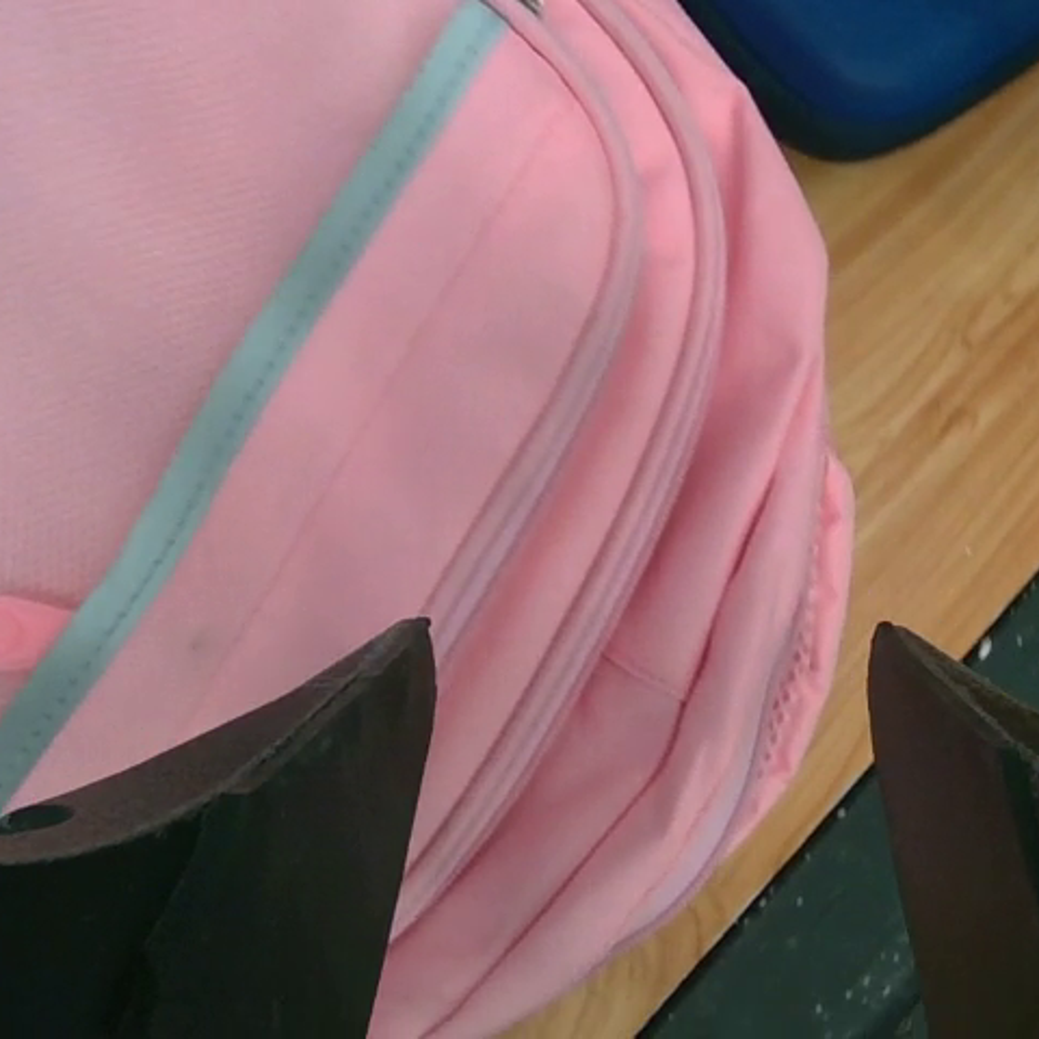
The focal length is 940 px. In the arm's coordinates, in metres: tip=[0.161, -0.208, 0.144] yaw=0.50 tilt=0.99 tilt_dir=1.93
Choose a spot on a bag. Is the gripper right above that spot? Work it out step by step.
Bag: pixel (275, 325)
Where the gripper would land: (597, 630)
Offset right in the image ≈ -0.065 m
Offset up in the image ≈ 0.057 m
Image right, in the arm's axes = (cos(yaw), sin(yaw)) = (cos(0.50), sin(0.50)) = (0.878, 0.479)
Image up, in the arm's axes = (-sin(yaw), cos(yaw)) = (-0.479, 0.878)
Move = offset right × image right + offset up × image up = -0.065 × (0.878, 0.479) + 0.057 × (-0.479, 0.878) = (-0.084, 0.019) m
Goal = tip + move = (0.161, -0.208) + (-0.084, 0.019) = (0.077, -0.189) m
Length of the move = √((-0.084)² + 0.019²) = 0.086 m
Lined up (within 0.02 m)? 0.086 ≥ 0.02, so no
